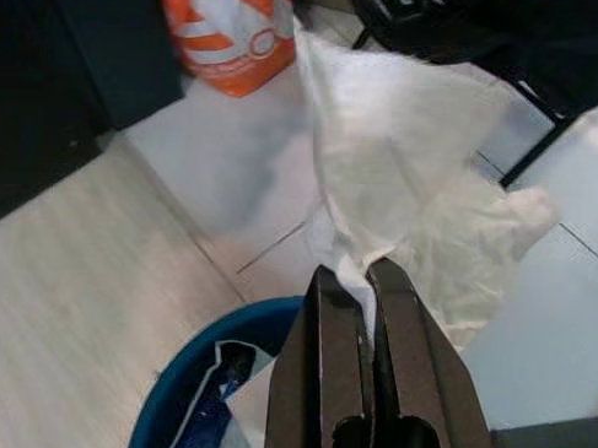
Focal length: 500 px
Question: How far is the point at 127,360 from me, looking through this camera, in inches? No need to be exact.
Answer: About 30 in.

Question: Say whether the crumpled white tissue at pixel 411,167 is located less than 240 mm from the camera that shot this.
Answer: yes

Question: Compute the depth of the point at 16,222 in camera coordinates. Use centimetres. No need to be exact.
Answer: Estimated at 84 cm.

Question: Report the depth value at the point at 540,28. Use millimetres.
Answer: Somewhere near 489 mm.

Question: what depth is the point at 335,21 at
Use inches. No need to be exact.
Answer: The depth is 42 in.

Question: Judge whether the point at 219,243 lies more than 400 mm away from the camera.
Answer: yes

